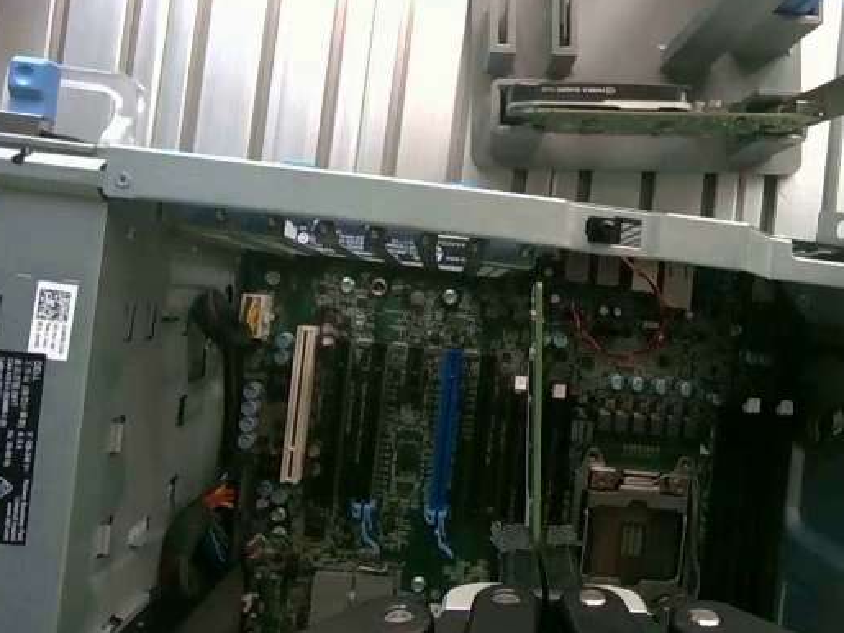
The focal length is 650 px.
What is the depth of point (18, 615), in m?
0.213
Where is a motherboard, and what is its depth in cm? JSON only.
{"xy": [384, 440], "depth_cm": 36.7}
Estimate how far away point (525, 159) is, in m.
0.393
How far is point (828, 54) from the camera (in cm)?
41.5
